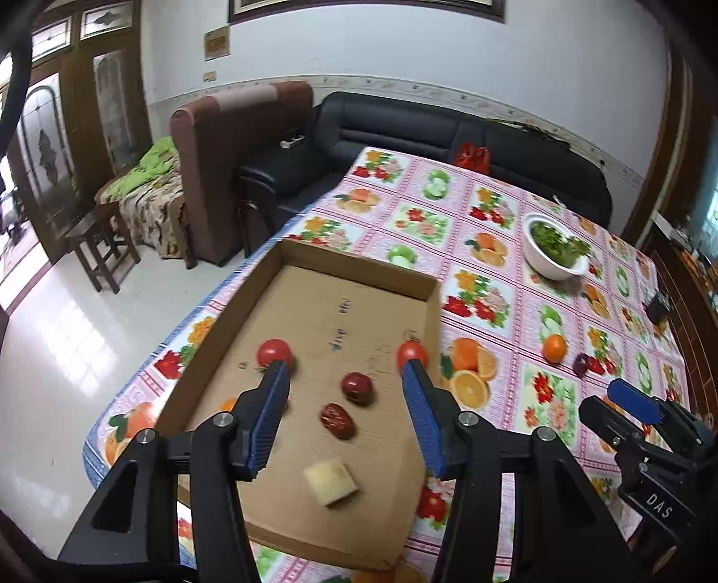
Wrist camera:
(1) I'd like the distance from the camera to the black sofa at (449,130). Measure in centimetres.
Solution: Approximately 119.1 cm.
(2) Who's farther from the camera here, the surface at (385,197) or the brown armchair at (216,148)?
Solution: The brown armchair at (216,148).
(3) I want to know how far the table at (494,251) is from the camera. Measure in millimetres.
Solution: Approximately 415 mm.
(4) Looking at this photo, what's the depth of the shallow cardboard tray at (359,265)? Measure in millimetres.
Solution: Approximately 327 mm.
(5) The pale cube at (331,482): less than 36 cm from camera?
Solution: Yes.
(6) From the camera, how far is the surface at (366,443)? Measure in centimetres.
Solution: Approximately 21.0 cm.
